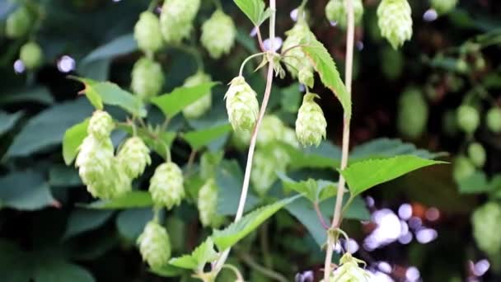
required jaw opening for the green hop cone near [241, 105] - 0.018 m
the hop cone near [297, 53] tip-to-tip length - 0.038 m
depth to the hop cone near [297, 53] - 0.816 m
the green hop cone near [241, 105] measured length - 0.030 m
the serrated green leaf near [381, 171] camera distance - 0.756 m
